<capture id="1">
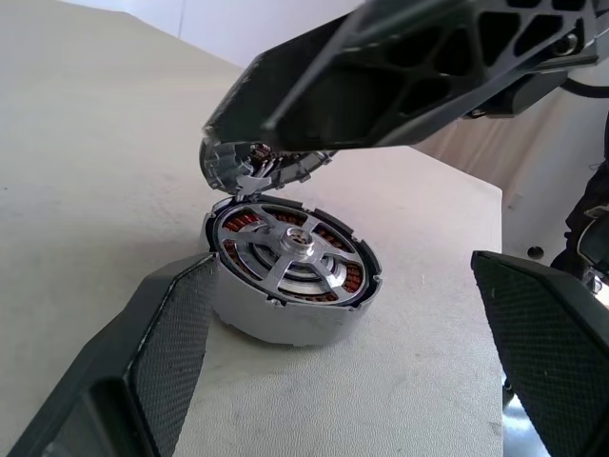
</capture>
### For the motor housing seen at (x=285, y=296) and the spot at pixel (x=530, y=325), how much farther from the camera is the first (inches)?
Approx. 3.4 inches

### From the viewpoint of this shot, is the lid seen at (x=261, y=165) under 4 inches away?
No

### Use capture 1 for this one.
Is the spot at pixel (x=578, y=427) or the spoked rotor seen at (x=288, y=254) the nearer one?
The spot at pixel (x=578, y=427)

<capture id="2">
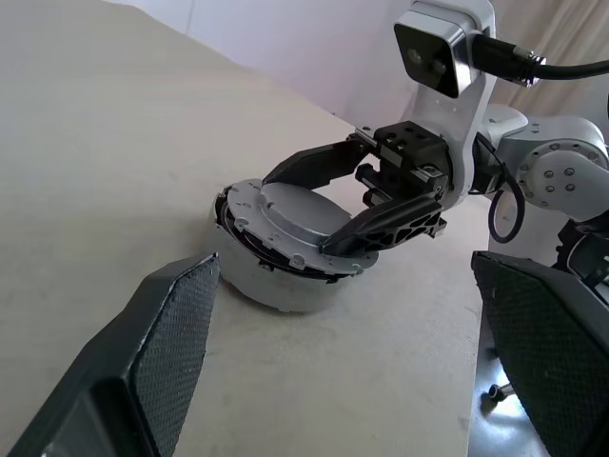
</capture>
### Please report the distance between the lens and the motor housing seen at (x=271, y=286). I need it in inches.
Approx. 7.6 inches

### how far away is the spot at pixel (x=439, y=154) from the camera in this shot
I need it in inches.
Approx. 8.5 inches

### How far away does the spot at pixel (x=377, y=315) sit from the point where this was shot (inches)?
Approx. 9.4 inches

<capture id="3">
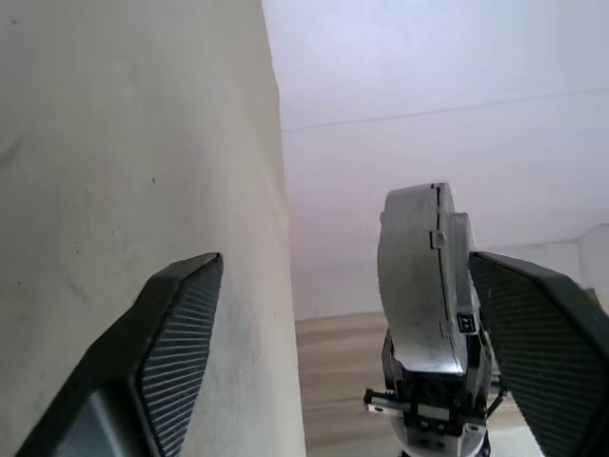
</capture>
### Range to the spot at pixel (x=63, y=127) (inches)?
Approx. 4.4 inches

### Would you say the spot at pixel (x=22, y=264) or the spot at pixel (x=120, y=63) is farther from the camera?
The spot at pixel (x=120, y=63)

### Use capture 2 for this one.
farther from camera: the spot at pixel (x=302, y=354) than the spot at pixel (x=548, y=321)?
Yes

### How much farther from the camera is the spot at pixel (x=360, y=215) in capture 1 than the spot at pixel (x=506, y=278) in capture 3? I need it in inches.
9.6 inches

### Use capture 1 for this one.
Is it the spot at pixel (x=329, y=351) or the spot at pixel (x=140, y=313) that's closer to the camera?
The spot at pixel (x=140, y=313)

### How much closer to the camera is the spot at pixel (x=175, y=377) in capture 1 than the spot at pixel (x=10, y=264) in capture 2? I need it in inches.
3.5 inches

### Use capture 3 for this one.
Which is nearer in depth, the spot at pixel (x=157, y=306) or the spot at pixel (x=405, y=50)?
The spot at pixel (x=157, y=306)

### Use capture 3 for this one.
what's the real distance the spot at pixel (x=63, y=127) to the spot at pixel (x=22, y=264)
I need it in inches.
Approx. 1.8 inches

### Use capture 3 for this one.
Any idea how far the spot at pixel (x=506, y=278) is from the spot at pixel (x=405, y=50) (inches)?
Approx. 32.0 inches

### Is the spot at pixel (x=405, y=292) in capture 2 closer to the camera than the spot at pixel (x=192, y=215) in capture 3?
No

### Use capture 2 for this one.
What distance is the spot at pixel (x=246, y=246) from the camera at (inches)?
Approx. 7.5 inches

